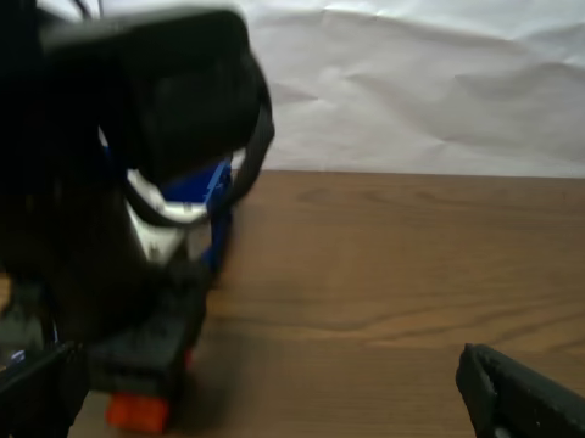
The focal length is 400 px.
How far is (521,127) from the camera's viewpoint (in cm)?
57.4

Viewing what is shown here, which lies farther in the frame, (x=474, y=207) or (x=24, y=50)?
(x=474, y=207)

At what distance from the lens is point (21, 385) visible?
0.071m

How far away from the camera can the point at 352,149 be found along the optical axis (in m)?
0.578

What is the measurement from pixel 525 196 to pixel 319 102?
0.312 meters

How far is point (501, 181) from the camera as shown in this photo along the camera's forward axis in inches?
23.70

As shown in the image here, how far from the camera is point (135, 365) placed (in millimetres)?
172

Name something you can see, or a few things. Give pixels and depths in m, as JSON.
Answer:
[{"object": "white backdrop", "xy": [462, 84], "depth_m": 0.539}]

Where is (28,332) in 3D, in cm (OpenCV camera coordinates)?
(-12.0, 5.2, 17.6)

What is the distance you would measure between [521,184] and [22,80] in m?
0.634

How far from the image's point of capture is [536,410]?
2.90 inches

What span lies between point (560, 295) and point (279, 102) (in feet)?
1.271

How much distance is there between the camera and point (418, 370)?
0.300 metres

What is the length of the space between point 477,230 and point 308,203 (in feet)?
0.673

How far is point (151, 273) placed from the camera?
0.657 feet

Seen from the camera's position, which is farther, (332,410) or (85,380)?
(332,410)

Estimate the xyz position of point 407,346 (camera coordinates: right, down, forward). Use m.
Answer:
(0.091, 0.101, 0.320)
